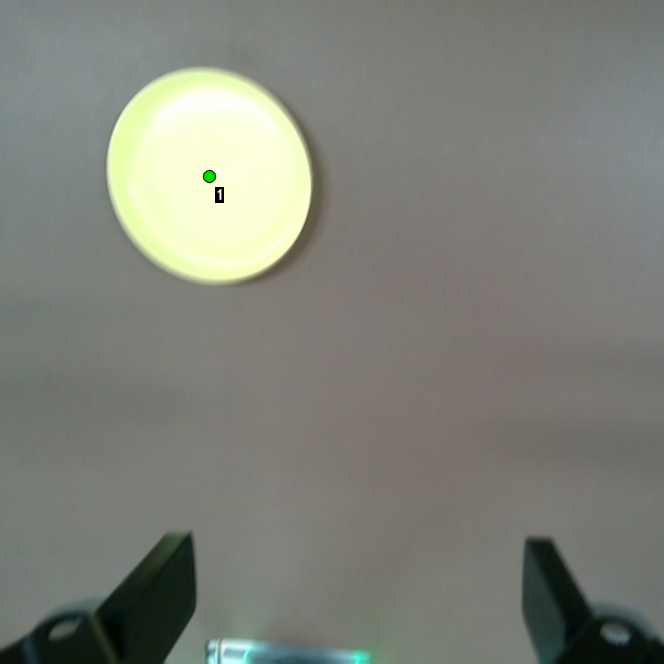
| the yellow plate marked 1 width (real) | 7.3 in |
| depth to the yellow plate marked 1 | 20.2 in |
